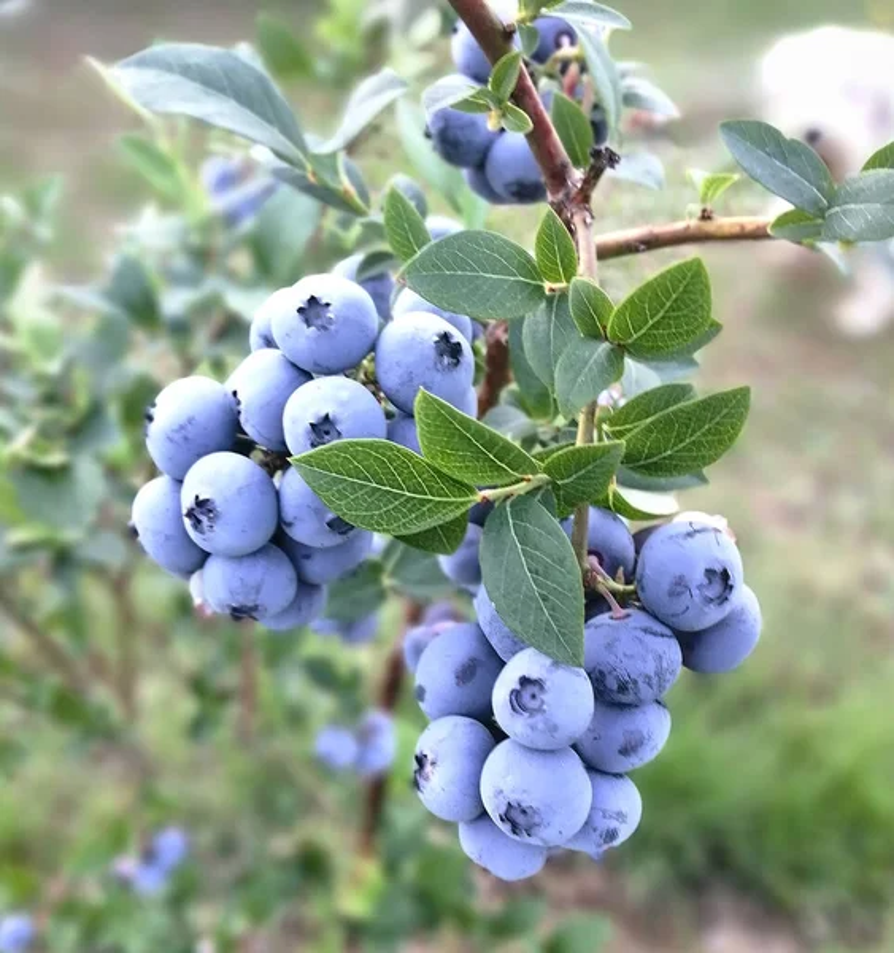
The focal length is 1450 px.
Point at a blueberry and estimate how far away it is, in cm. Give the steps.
Position in the image: (689, 575)
Opposite edges: (685, 523), (694, 631)
Apparent size = sqrt((694 - 685)^2 + (631 - 523)^2) = 108 px
True size ≈ 1.6 cm
Depth = focal length * true size / apparent size = 1450 * 1.6 / 108 = 21.5 cm
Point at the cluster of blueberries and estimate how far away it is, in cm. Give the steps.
Position in the image: (275, 418)
Opposite edges: (192, 593), (447, 221)
Apparent size = sqrt((447 - 192)^2 + (593 - 221)^2) = 451 px
True size ≈ 6.9 cm
Depth = focal length * true size / apparent size = 1450 * 6.9 / 451 = 22.2 cm
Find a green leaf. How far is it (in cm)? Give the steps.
Position in the image: (213, 94)
Opposite edges: (126, 59), (300, 131)
Apparent size = sqrt((300 - 126)^2 + (131 - 59)^2) = 188 px
True size ≈ 3.3 cm
Depth = focal length * true size / apparent size = 1450 * 3.3 / 188 = 25.5 cm
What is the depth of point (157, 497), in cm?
23.2
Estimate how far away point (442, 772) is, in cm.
21.9
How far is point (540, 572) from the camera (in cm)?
20.7
